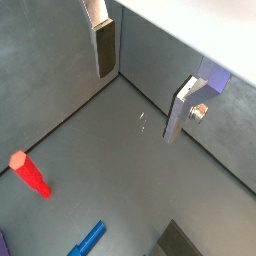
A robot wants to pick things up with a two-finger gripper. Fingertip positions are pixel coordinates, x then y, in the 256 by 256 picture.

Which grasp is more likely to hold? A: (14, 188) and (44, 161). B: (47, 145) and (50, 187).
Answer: A

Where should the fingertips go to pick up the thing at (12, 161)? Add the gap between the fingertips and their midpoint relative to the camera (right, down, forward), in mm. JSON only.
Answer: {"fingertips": [[16, 187], [40, 158]], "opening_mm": 43, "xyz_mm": [-146, 50, 236]}

